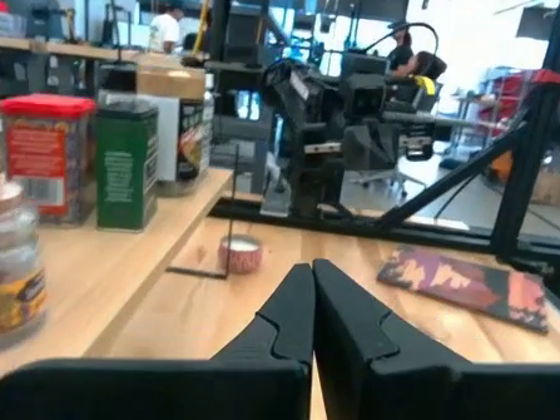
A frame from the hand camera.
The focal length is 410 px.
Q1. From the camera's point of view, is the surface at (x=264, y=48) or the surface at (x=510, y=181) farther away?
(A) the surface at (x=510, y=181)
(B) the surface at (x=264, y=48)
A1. B

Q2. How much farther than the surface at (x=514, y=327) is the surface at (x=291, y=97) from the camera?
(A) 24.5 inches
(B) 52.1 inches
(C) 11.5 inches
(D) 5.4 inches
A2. C

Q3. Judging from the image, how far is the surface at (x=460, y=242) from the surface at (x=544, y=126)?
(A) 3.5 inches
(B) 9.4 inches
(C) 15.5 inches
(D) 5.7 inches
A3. B

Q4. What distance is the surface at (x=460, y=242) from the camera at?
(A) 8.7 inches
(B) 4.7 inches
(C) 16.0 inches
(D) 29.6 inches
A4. D

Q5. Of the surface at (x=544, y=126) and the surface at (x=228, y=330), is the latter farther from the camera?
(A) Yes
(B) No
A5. B

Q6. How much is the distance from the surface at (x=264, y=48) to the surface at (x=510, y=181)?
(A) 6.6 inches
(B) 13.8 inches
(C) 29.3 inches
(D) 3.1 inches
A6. C

